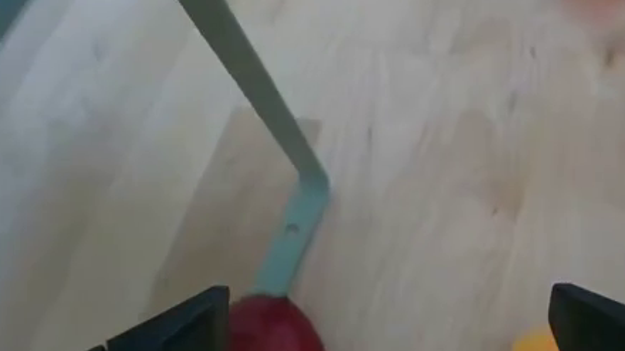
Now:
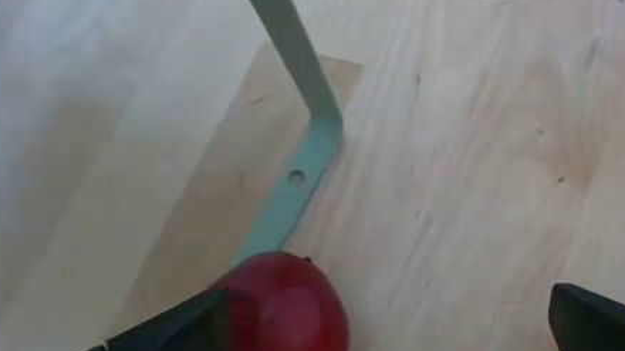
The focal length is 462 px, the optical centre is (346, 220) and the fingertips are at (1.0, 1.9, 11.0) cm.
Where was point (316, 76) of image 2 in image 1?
[297, 137]
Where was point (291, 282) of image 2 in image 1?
[276, 320]
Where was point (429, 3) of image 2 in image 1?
[374, 64]
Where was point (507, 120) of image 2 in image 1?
[448, 163]
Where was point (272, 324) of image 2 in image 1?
out of view
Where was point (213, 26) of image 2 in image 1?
[188, 95]
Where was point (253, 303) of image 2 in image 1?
[245, 338]
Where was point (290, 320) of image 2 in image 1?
out of view
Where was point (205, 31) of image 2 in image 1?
[181, 101]
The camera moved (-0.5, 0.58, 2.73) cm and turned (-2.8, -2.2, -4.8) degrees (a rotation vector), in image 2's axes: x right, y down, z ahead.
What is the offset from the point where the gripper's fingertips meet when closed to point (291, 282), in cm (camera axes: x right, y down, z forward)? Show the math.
Match in image 1: (276, 320)
Lens distortion: small
With the camera's turn undone = (276, 320) rotated by (2.8, 2.2, 4.8) degrees = (288, 291)
Shift in y = 291 - 282 = 9 px, too small to triangulate
Depth by eye: about 12.8 cm
Right of the camera = (x - centre x) * depth / focal length = (291 - 346) * 12.8 / 462 = -1.5 cm
Down from the camera = (y - centre y) * depth / focal length = (282 - 220) * 12.8 / 462 = 1.7 cm
From the fingertips = (right, down, depth) - fingertips = (-1.5, 1.7, 12.8) - (1.0, 1.9, 11.0) = (-2.5, -0.2, 1.8) cm
Between the fingers? no
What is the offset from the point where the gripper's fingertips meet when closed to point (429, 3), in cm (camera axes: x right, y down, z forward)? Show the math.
Match in image 1: (374, 64)
Lens distortion: small
With the camera's turn undone = (374, 64) rotated by (2.8, 2.2, 4.8) degrees = (407, 42)
Shift in y = 42 - 3 = 39 px
Pixels from centre = 42 - 220 = -178 px
Depth = (focal length * move down - pixels from centre * move ahead) / shift = (462 * 0.58 - (-178) * 2.73) / 39 = (267.96 - (-485.94)) / 39 = 753.9 / 39 = 19.3 cm
Right of the camera = (x - centre x) * depth / focal length = (429 - 346) * 19.3 / 462 = 3.5 cm
Down from the camera = (y - centre y) * depth / focal length = (3 - 220) * 19.3 / 462 = -9.1 cm
From the fingertips = (right, down, depth) - fingertips = (3.5, -9.1, 19.3) - (1.0, 1.9, 11.0) = (2.5, -11.0, 8.3) cm
Between the fingers? no
